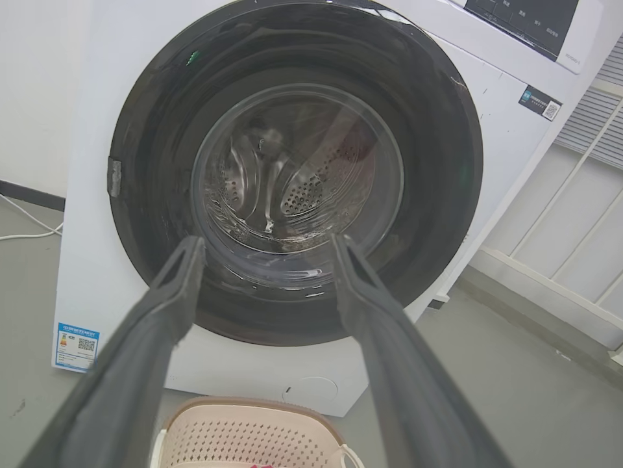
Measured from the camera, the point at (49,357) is 57.8 cm away.
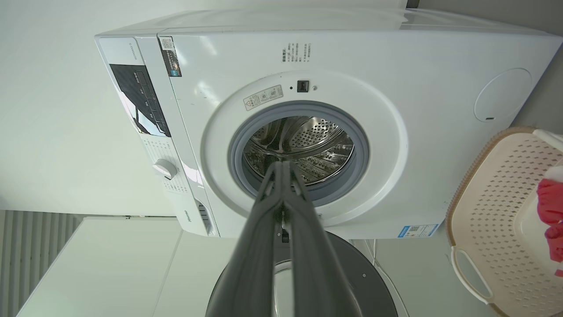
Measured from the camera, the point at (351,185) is 58.9 cm away.
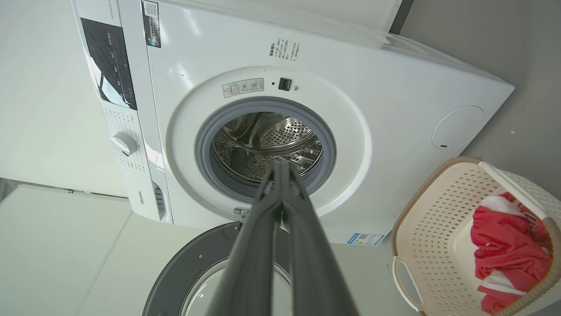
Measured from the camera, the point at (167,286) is 52.7 cm away.
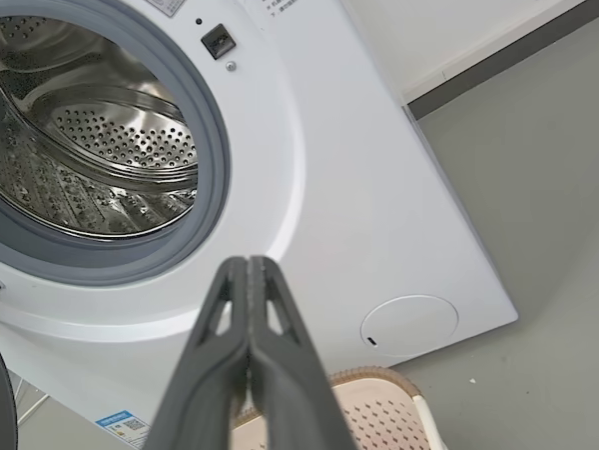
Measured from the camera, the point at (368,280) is 56.6 cm away.
